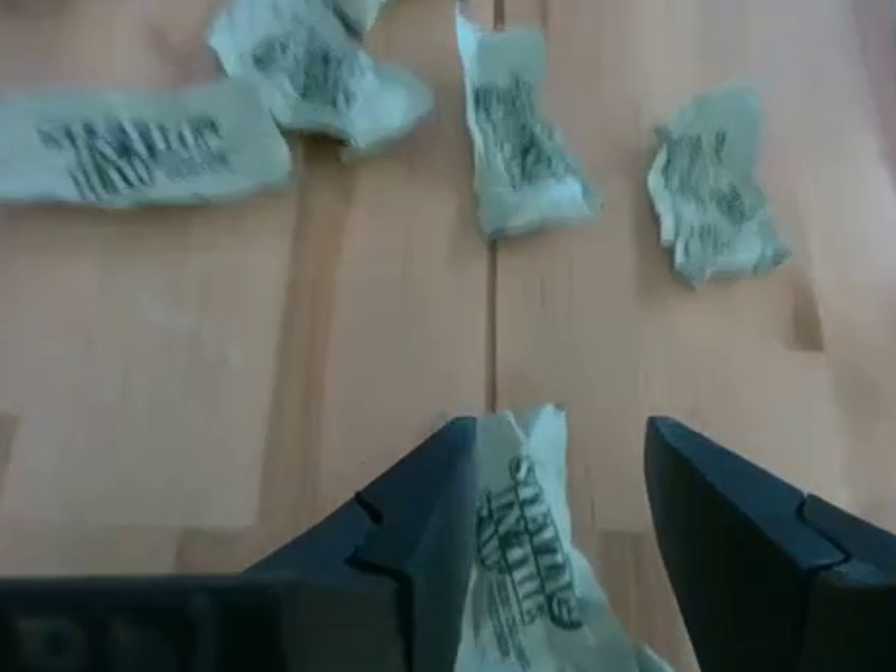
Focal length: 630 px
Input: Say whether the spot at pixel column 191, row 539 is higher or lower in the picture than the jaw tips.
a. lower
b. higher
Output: a
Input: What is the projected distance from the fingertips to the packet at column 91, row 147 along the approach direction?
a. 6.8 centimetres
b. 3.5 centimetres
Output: b
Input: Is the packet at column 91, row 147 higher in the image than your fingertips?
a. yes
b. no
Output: a
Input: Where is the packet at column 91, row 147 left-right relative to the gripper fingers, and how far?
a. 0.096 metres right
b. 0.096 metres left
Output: b
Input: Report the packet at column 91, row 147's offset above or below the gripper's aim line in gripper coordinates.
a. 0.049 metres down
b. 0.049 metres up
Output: b
